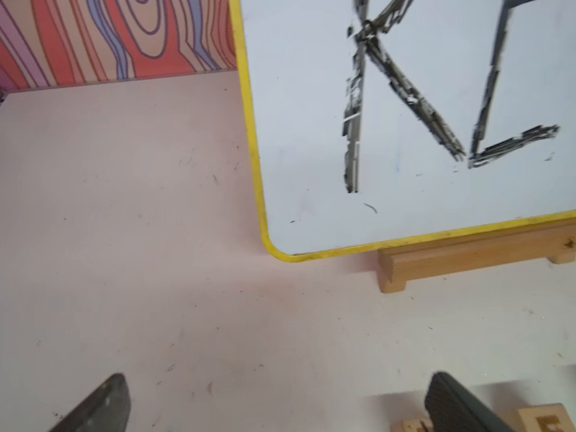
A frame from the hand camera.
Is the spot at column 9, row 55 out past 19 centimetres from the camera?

Yes.

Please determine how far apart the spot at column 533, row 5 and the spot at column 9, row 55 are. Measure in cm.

61.0 centimetres.

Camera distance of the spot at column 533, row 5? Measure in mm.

187 millimetres.

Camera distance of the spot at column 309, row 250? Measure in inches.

9.2 inches.

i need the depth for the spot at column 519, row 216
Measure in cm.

24.9 centimetres.

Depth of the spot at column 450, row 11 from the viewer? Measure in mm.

181 millimetres.

